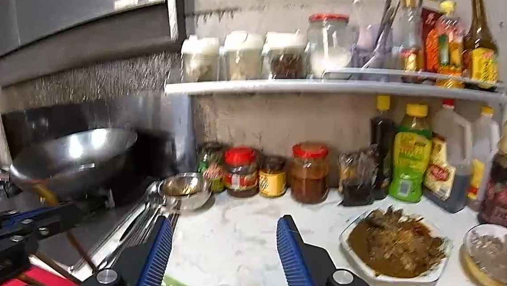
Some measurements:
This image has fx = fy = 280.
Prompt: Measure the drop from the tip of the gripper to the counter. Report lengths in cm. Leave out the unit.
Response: 26.3

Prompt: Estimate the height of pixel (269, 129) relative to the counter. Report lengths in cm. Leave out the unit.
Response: 16.0

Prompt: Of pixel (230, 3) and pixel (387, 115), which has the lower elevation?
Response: pixel (387, 115)

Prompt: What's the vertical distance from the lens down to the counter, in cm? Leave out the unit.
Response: 34.1

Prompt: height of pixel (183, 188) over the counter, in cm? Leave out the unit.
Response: 4.3

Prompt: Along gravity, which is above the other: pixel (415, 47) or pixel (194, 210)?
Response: pixel (415, 47)

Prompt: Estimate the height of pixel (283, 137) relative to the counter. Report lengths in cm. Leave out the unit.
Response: 13.9

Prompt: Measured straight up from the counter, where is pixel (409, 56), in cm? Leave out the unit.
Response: 35.2

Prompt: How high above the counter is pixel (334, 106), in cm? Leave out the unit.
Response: 22.0

